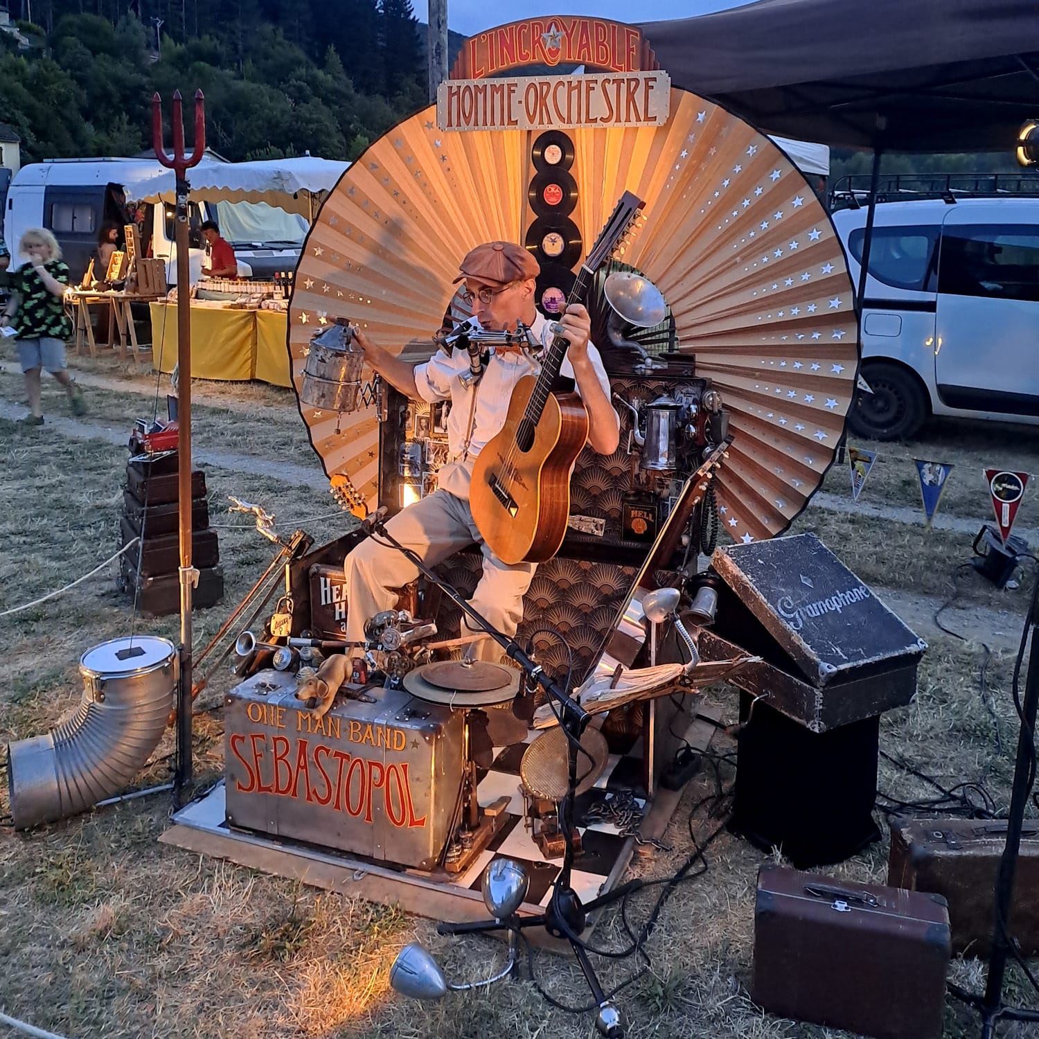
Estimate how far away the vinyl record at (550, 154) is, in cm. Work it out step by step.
Endpoints: (531, 151), (575, 151)
True span: about 20.3 cm
Apparent span = 575 - 531 = 44 px
Focal length: about 950 px
Distance = focal length * true span / apparent span = 950 * 20.3 / 44 = 438.3 cm
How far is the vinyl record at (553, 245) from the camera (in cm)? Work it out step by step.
Endpoints: (524, 243), (583, 243)
True span: about 28.0 cm
Apparent span = 583 - 524 = 59 px
Distance = focal length * true span / apparent span = 950 * 28.0 / 59 = 450.8 cm
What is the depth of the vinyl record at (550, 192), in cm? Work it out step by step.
Endpoints: (528, 192), (577, 192)
True span: about 23.4 cm
Apparent span = 577 - 528 = 49 px
Distance = focal length * true span / apparent span = 950 * 23.4 / 49 = 453.7 cm
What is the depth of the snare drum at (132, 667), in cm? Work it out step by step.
Endpoints: (79, 668), (177, 668)
True span: about 32.9 cm
Apparent span = 177 - 79 = 98 px
Distance = focal length * true span / apparent span = 950 * 32.9 / 98 = 318.9 cm
